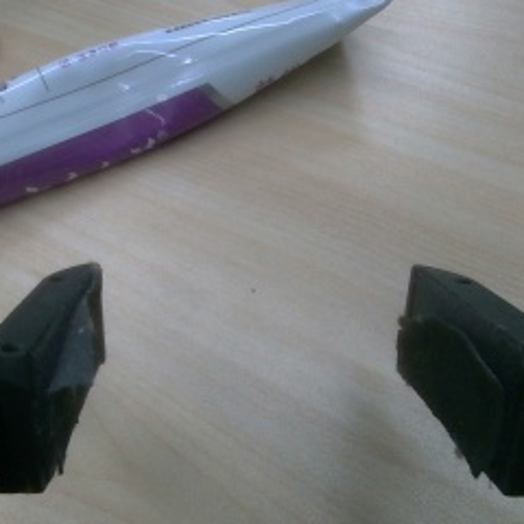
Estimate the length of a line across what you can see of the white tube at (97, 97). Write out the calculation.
Real span ≈ 3.5 cm
Edge pixels: (80, 53), (122, 159)
Span in the image = √((122 − 80)² + (159 − 53)²) = 114 px
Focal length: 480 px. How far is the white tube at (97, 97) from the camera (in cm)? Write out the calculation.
Distance = focal length × real span / span in the image = 480 × 3.5 / 114 = 14.7 cm
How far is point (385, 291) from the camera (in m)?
0.135
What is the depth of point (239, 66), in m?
0.154
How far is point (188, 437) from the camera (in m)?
0.120
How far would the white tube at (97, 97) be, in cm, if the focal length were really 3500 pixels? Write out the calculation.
Distance = focal length × real span / span in the image = 3500 × 3.5 / 114 = 107.5 cm
